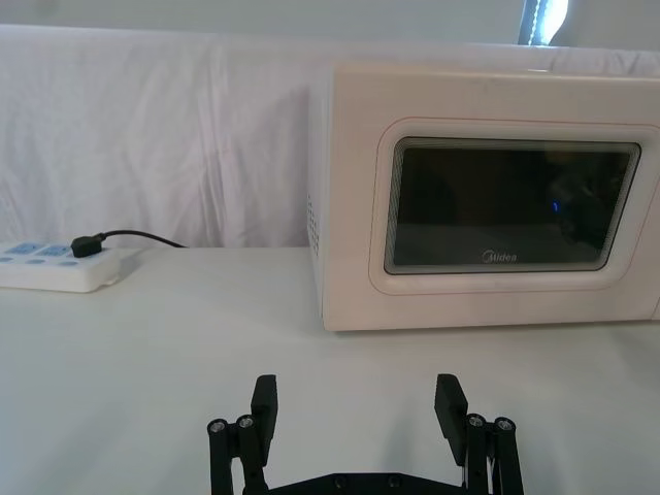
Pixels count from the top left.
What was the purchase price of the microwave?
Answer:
Cannot be determined from the photo.
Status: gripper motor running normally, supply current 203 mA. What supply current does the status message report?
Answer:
The status message reports a supply current of 203 mA.
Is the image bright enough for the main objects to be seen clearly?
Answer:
Yes, the scene is bright enough for the main objects to be seen clearly.
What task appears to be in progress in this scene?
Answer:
The open gripper is facing a microwave, perhaps in preparation for interacting with it, but the exact task is not clear.
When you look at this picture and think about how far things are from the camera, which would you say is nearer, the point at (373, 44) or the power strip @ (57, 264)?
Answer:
The power strip @ (57, 264) is nearer.
